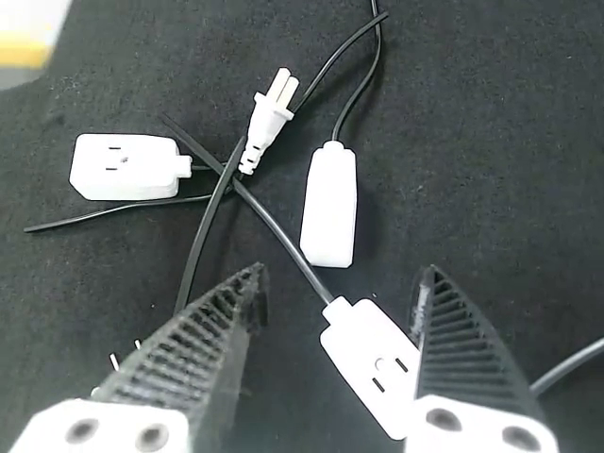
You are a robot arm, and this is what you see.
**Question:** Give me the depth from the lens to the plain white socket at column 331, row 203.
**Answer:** 0.182 m

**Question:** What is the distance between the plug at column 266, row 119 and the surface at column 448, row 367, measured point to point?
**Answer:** 0.154 m

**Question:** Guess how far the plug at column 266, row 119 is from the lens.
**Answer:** 0.212 m

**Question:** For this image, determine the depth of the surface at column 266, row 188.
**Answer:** 0.217 m

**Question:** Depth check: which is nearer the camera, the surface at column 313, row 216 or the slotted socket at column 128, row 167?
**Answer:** The surface at column 313, row 216

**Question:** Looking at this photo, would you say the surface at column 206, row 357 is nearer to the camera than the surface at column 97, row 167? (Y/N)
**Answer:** Y

